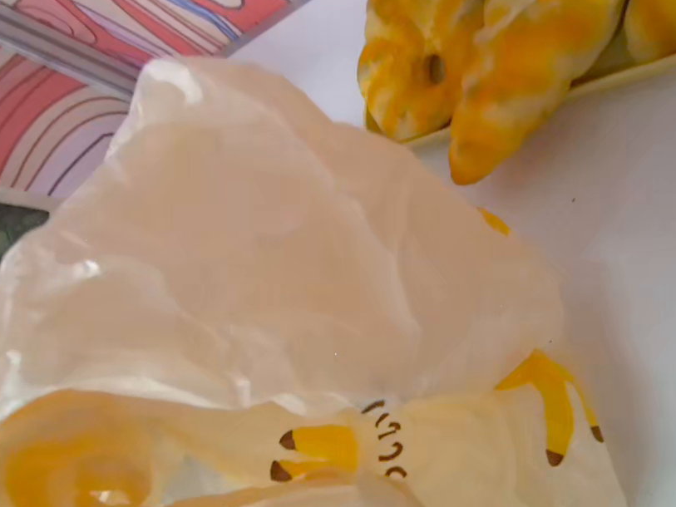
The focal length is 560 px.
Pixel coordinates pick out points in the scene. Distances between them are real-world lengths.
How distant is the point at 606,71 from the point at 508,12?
0.189 feet

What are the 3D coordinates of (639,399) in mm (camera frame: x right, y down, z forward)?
(135, 62, 235)

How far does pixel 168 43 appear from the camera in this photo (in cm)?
76.7

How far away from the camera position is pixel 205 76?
0.492 ft

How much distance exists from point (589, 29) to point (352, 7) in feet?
0.907

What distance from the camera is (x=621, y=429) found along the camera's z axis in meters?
0.237

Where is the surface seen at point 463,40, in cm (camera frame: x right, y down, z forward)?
(7.6, -11.7, 33.6)

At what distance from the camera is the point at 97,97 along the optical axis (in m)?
0.837

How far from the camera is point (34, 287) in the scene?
0.125 metres

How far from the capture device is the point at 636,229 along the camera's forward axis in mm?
255

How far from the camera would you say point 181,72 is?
5.97 inches

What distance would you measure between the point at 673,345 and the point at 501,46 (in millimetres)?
160

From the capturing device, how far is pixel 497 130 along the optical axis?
285 millimetres

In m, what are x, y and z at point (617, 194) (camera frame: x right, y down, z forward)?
(0.138, -0.027, 0.267)

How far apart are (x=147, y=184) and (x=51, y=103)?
0.759 meters

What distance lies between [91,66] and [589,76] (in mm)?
723

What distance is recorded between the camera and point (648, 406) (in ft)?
0.757
